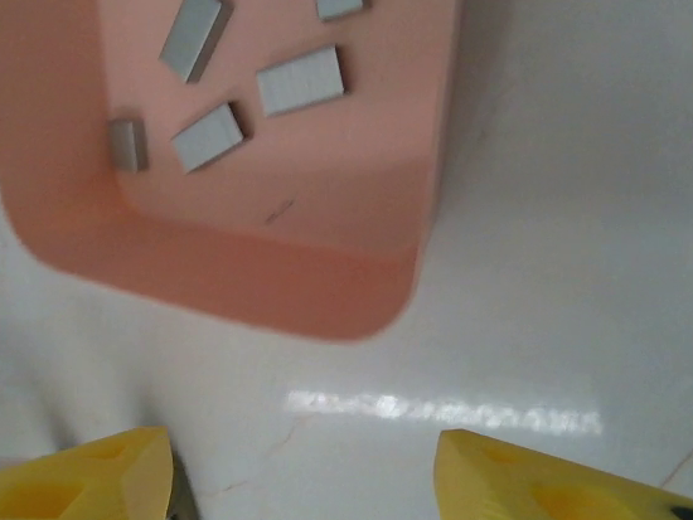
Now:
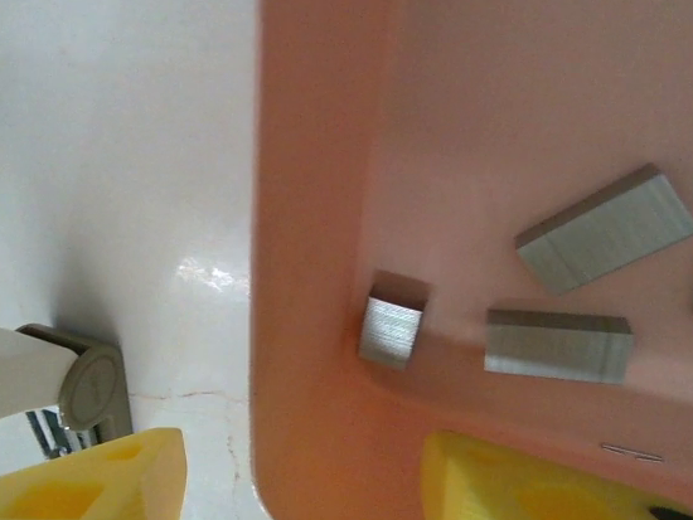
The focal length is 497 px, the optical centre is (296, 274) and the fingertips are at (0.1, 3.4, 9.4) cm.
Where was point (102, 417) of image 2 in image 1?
[176, 513]
